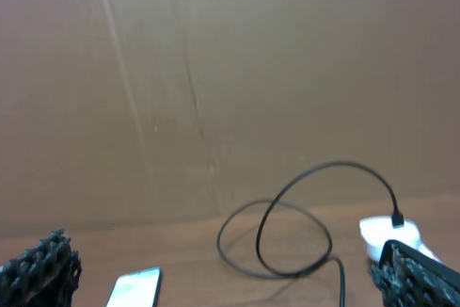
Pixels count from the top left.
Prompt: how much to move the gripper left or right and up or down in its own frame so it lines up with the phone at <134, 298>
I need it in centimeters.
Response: Go 14.7 cm to the left and 32.6 cm down.

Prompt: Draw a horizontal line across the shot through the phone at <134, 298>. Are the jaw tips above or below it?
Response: The jaw tips appear above the phone at <134, 298> in the shot.

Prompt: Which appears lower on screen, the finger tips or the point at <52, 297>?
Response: The point at <52, 297> is lower in the photo.

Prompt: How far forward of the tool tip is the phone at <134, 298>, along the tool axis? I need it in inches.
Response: That'd be 9.4 in.

